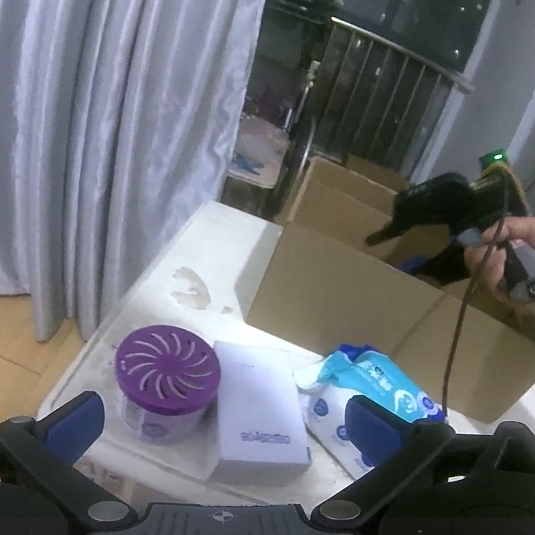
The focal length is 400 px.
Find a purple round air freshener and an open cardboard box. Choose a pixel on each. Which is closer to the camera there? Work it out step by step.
Purple round air freshener: at (165, 380), depth: about 21.9 cm
Open cardboard box: at (354, 296), depth: about 29.7 cm
Comparison: 21.9 < 29.7
Closer to the camera: purple round air freshener
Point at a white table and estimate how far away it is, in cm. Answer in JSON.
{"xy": [202, 254], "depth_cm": 40.2}
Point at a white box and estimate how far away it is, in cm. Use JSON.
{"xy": [258, 411], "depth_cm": 23.1}
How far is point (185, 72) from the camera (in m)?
0.59
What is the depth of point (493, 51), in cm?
137.1
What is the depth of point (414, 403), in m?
0.24
